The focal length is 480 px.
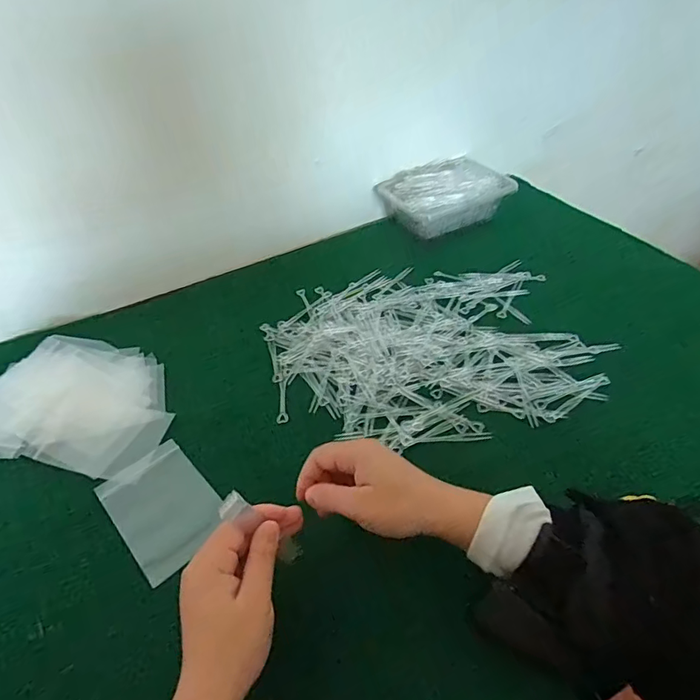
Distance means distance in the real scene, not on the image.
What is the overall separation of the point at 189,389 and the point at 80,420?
0.11 meters

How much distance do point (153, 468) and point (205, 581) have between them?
0.19m

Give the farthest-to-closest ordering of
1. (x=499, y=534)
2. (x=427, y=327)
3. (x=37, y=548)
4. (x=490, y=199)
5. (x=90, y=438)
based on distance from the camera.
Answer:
(x=490, y=199) > (x=427, y=327) > (x=90, y=438) > (x=37, y=548) > (x=499, y=534)

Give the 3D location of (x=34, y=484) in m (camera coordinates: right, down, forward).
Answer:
(-0.294, 0.125, 0.445)

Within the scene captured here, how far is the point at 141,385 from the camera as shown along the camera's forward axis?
1.732ft

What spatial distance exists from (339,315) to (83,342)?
0.30 metres

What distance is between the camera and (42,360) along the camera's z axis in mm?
545

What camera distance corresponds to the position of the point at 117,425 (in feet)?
1.61

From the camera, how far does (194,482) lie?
446 mm

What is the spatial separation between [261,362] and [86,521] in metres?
0.23

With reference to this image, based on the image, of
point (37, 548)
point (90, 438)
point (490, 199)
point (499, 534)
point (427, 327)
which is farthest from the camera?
point (490, 199)

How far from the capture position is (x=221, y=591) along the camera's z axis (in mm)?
300

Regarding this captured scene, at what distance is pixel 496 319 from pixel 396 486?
0.30 meters

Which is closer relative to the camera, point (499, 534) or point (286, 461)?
point (499, 534)

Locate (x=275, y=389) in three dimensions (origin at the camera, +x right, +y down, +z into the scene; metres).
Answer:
(-0.082, 0.043, 0.522)

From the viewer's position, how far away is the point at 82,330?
24.33 inches

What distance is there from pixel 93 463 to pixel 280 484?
0.607 feet

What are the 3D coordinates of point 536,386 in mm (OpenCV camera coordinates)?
(193, 37, 494)

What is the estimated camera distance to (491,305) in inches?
23.30

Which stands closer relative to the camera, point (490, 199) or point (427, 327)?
point (427, 327)

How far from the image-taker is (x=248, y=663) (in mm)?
292

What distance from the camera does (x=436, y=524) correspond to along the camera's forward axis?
33.1cm

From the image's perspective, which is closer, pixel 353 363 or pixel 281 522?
pixel 281 522
